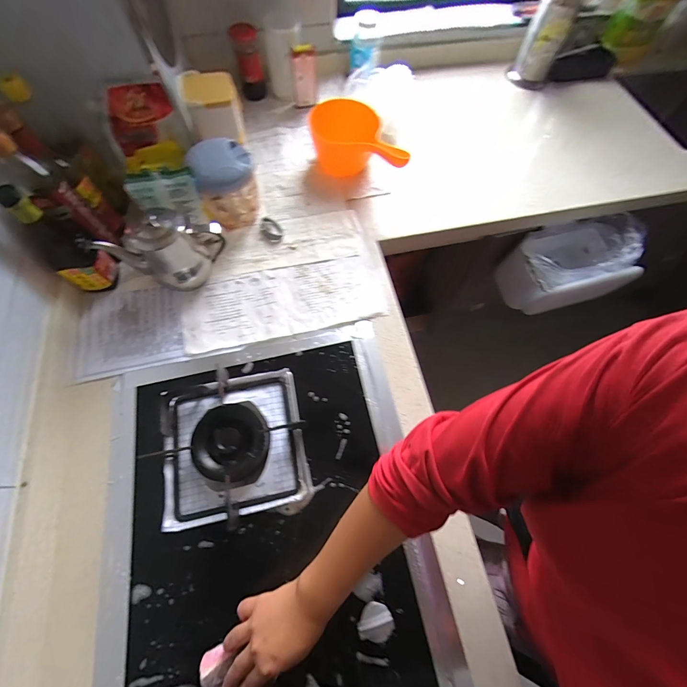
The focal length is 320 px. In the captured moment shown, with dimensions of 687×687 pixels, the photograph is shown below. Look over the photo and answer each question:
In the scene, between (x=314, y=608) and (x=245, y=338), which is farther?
(x=245, y=338)

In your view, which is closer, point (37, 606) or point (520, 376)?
point (37, 606)

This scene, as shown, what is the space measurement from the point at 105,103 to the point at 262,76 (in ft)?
1.307

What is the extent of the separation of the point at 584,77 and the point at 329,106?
0.817 meters

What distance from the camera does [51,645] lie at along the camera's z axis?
1.318ft

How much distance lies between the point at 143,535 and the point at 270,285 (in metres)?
0.445

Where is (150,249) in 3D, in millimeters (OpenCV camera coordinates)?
(-313, -152, 511)

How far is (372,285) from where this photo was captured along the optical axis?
0.632 meters

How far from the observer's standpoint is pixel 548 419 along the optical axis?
0.230 meters

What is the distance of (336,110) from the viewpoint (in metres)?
0.719

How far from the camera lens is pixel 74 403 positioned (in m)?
0.513

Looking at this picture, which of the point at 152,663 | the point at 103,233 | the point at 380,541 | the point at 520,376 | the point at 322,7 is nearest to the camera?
the point at 380,541

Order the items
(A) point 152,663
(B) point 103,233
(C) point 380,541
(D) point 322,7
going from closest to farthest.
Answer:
(C) point 380,541
(A) point 152,663
(B) point 103,233
(D) point 322,7

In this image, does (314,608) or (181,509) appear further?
(181,509)

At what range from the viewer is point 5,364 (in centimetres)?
45.0

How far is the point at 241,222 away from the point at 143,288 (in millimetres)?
234

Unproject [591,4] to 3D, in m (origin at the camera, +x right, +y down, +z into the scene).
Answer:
(0.685, -0.934, 0.871)

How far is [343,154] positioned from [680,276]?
1.642 metres

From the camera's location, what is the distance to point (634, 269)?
0.730 metres

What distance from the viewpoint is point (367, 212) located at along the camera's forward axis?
2.326ft

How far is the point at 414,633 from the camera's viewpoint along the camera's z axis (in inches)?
16.24

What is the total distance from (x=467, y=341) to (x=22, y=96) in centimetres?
162.7

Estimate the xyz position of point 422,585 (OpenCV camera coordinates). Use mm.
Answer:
(109, 334, 437)
